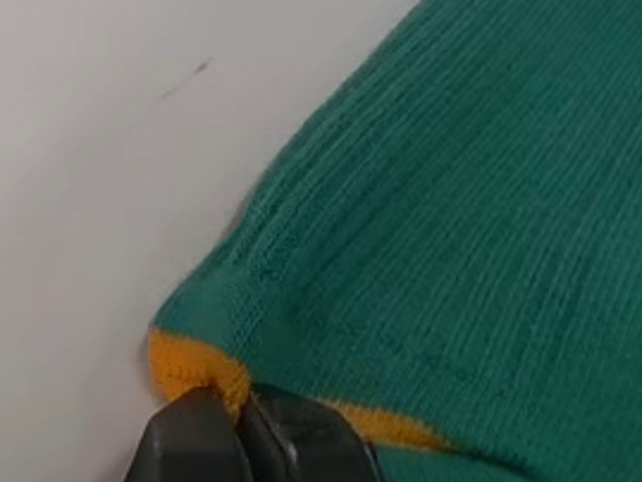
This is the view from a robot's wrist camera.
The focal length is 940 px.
sensor-to-spot at pixel (247, 20) distance = 12 centimeters
depth at the spot at pixel (244, 466) = 7 centimeters
direct distance the spot at pixel (545, 392)–the spot at pixel (428, 141) = 3 centimeters
line length the spot at pixel (275, 70) to the spot at pixel (134, 125) = 2 centimeters
estimated depth of the spot at pixel (428, 141) = 12 centimeters
depth at the spot at pixel (418, 254) = 11 centimeters
depth to the spot at pixel (275, 70) = 12 centimeters
